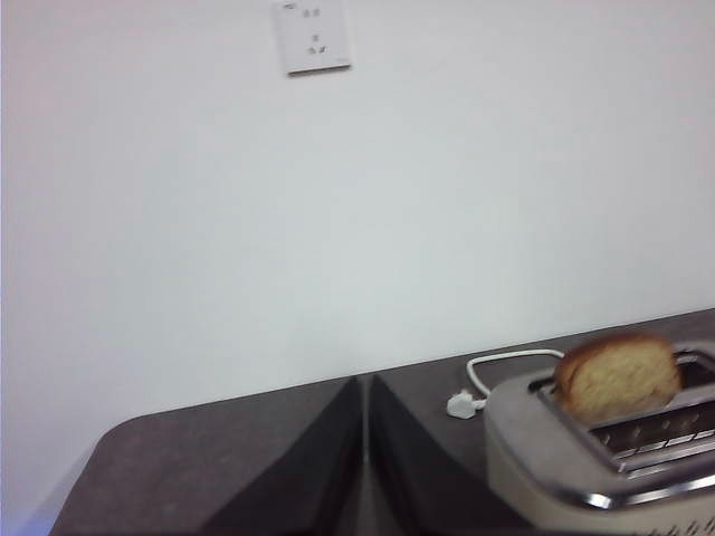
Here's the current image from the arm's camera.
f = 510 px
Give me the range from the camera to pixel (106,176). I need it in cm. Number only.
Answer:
71.0
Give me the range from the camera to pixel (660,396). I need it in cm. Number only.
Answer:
41.3
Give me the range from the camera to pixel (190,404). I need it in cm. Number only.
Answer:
80.9
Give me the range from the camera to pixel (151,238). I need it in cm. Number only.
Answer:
73.6
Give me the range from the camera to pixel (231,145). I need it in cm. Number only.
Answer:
72.7
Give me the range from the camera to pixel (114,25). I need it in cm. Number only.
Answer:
67.6
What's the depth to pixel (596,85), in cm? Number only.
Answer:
78.6
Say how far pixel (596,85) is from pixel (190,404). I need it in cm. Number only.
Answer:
80.6
